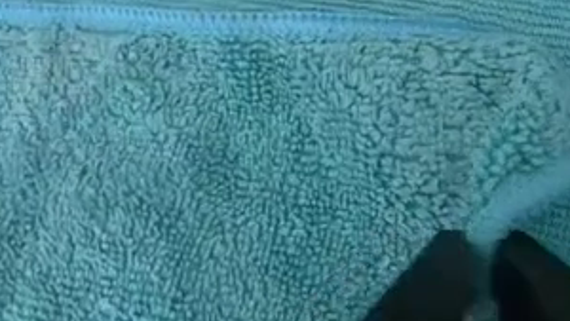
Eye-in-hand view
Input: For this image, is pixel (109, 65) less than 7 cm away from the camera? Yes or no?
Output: no
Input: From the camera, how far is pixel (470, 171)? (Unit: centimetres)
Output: 12.1 cm
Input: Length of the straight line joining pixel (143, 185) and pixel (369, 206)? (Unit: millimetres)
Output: 56 mm
